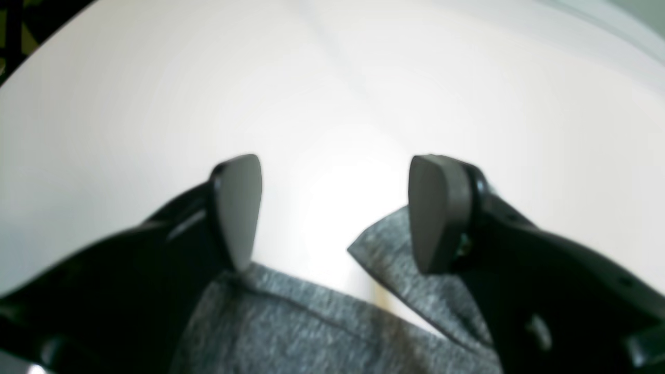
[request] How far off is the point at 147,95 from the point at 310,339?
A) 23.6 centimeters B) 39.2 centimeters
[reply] A)
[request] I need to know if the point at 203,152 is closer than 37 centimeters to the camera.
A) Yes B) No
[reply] A)
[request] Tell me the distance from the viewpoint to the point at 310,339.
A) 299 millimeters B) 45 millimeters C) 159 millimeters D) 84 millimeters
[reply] C)
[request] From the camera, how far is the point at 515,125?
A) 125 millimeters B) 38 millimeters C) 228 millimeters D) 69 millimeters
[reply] C)
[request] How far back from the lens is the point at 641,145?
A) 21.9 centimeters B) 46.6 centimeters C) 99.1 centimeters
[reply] A)
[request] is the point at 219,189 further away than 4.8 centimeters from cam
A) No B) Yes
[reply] B)
